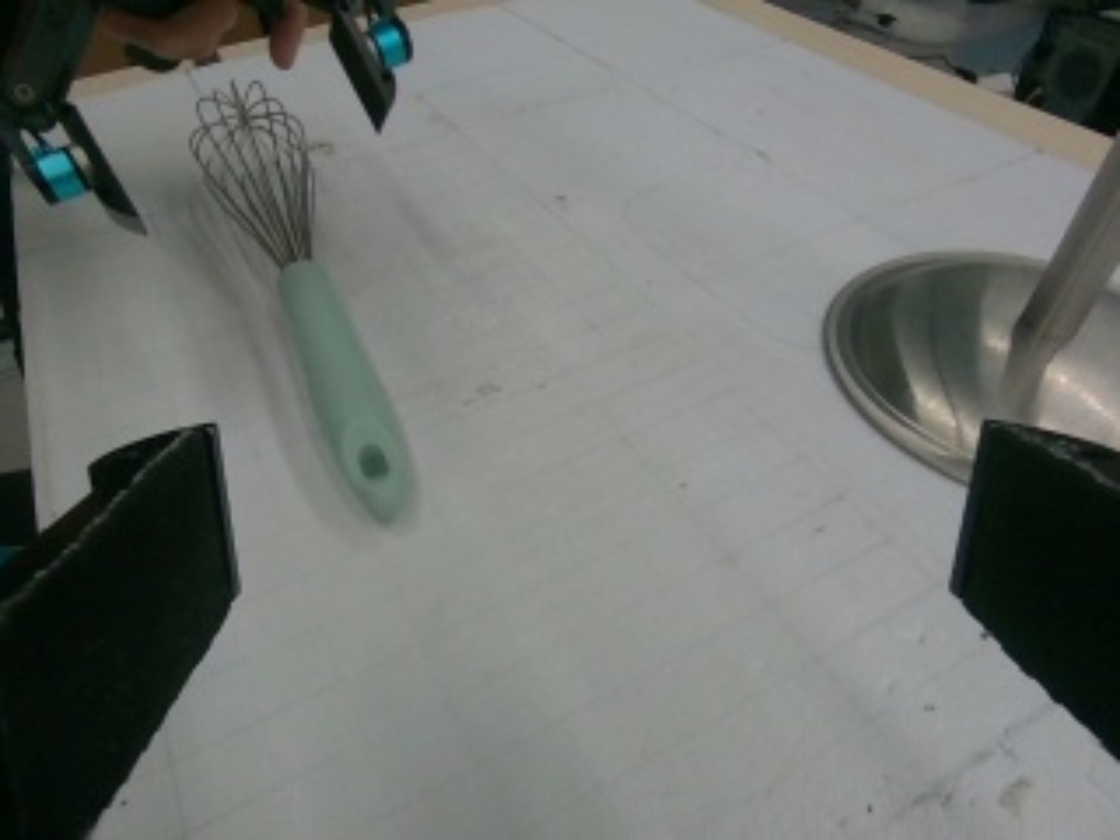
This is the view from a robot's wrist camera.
the handle at [355, 414], width
A rough figure will do. Don't use digits.
one inch
How far does the camera sit from the handle at [355, 414]? A rough figure will do. Don't use digits.
ten inches
